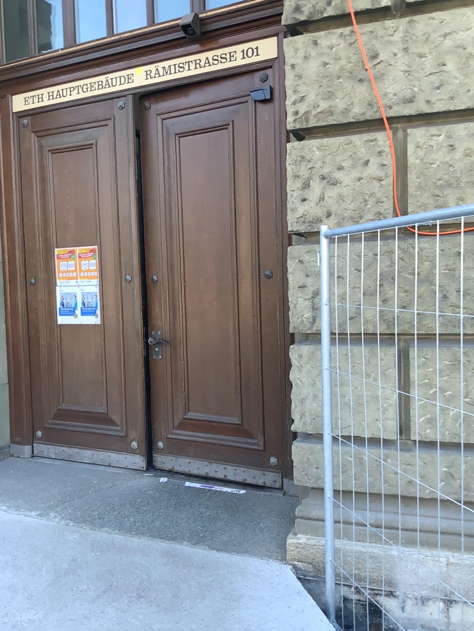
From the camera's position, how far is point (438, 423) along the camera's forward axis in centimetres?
255

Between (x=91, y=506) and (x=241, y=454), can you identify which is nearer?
(x=91, y=506)

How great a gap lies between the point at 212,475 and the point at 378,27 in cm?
296

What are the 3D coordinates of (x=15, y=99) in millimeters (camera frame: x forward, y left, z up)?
(4441, 1806, 1761)

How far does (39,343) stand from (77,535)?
6.10 feet

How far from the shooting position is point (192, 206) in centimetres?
391

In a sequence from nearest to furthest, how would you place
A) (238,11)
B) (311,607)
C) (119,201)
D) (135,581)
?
(311,607)
(135,581)
(238,11)
(119,201)

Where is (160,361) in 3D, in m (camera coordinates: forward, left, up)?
(4.13, 0.57, -0.35)

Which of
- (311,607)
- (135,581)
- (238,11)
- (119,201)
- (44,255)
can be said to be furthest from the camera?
(44,255)

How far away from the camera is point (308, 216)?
268cm

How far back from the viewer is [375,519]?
268 cm

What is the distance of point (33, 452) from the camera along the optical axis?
178 inches

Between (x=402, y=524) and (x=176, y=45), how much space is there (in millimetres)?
3302

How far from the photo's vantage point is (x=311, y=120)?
266 centimetres

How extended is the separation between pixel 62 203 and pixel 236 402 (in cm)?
210

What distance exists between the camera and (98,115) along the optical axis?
4139 mm

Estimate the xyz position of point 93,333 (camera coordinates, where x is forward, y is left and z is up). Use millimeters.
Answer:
(4303, 1124, -138)

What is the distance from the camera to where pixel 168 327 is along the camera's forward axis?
409cm

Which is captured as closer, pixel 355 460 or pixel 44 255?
pixel 355 460

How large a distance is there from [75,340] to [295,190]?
245 cm

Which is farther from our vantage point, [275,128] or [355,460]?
[275,128]

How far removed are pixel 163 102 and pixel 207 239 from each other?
1056 millimetres

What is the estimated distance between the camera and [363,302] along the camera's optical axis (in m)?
2.64
